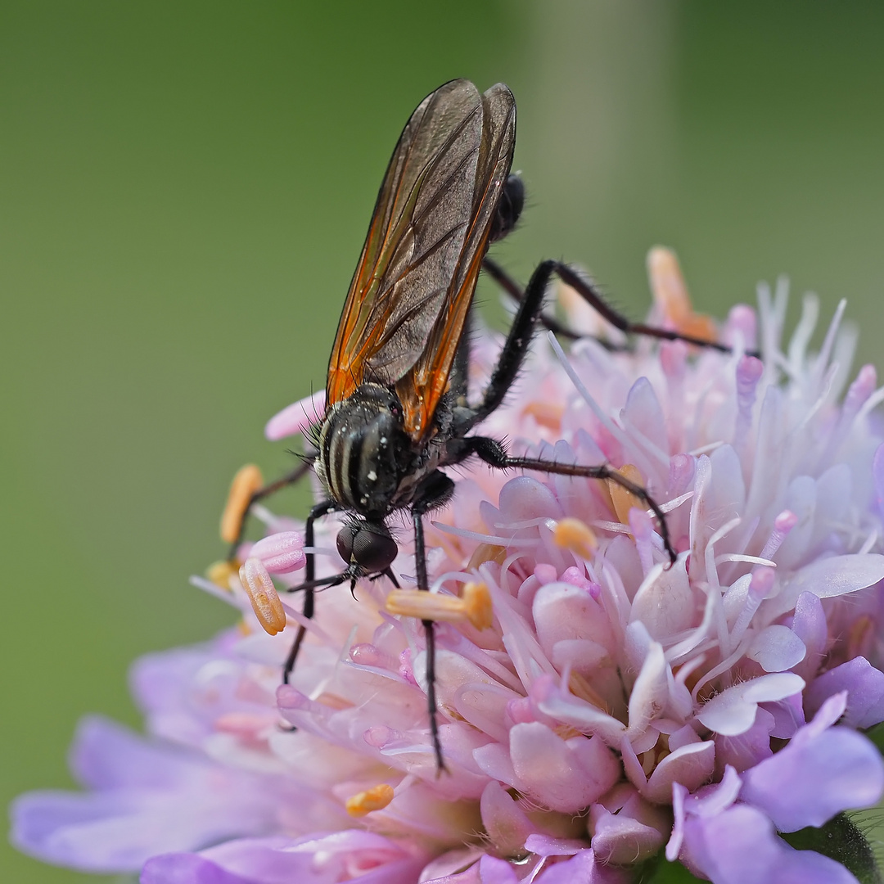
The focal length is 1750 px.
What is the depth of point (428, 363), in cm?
3.9
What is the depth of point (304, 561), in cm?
4.1
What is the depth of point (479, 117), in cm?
4.0
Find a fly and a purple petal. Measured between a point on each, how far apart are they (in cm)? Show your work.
Fly: pixel (427, 345), depth ~ 3.9 cm
Purple petal: pixel (139, 804), depth ~ 4.6 cm
Gap in the image plane ~ 1.4 cm
Depth gap = 4.6 - 3.9 = 0.7 cm
Distance = sqrt(gap in the image plane**2 + depth gap**2) = sqrt(1.4**2 + 0.7**2) = 1.6 cm
